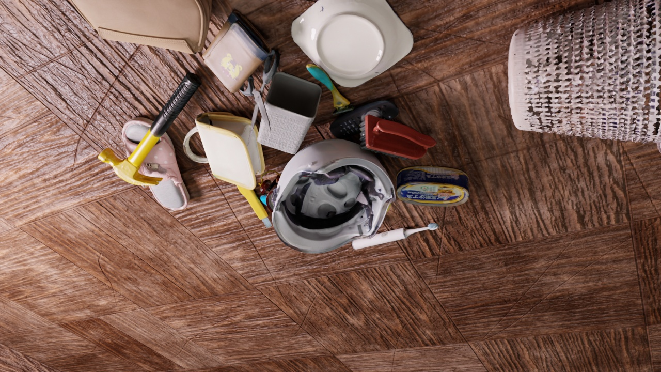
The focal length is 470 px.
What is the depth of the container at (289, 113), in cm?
86.2
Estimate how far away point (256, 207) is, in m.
1.117
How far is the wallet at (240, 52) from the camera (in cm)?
79.7
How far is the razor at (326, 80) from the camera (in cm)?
82.9
